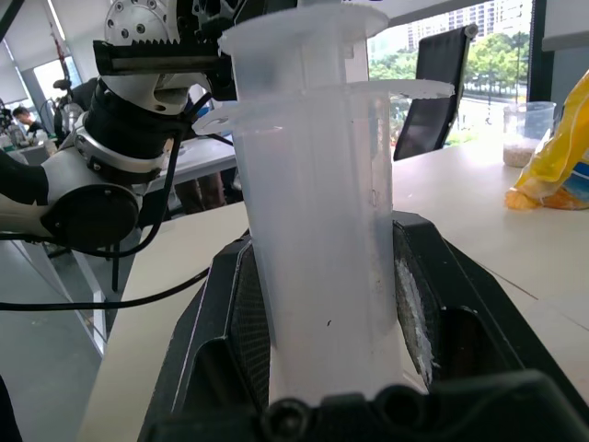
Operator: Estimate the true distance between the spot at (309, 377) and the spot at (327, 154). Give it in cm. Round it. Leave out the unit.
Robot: 5
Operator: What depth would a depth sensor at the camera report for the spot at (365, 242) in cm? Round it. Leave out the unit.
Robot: 8
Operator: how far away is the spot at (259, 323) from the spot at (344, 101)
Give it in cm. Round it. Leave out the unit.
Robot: 5
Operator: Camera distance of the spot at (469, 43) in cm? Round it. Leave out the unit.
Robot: 93
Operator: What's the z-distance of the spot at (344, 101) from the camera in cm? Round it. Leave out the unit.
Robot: 7
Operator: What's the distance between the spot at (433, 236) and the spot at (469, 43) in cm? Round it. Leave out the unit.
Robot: 107
